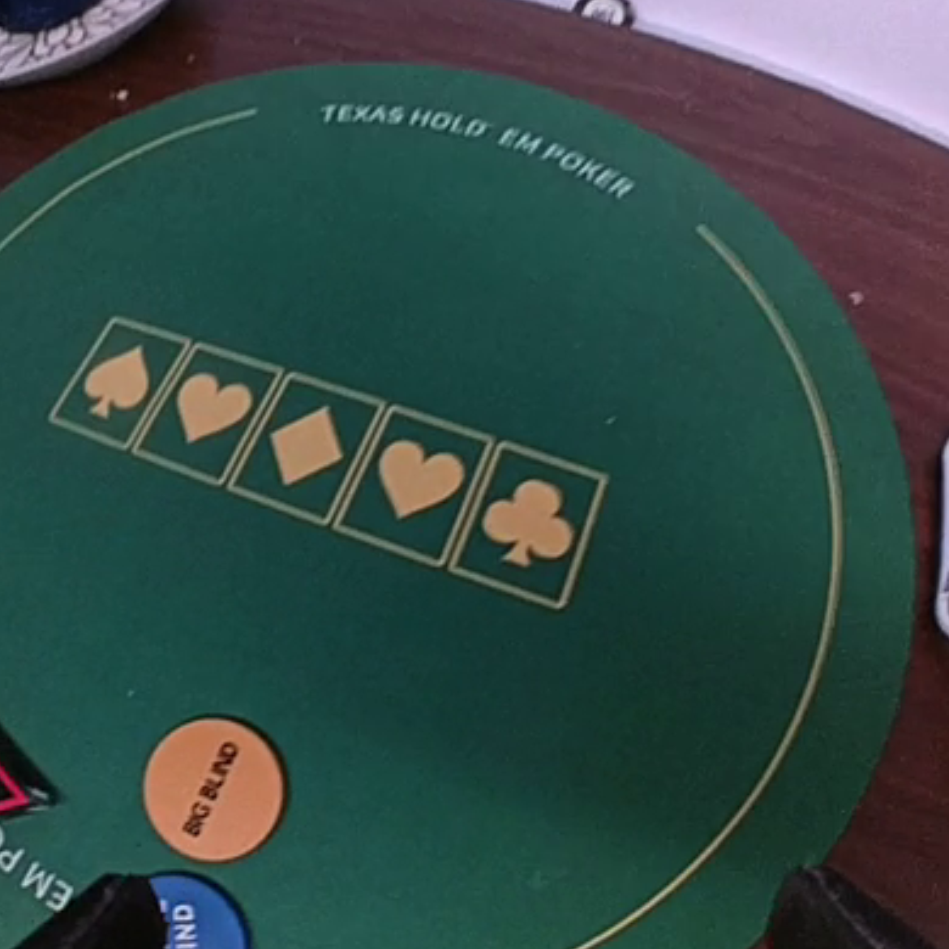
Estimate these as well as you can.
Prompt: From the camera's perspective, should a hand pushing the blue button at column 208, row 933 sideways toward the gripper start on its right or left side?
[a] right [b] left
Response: [b]

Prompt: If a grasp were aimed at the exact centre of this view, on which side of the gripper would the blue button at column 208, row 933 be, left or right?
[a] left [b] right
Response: [a]

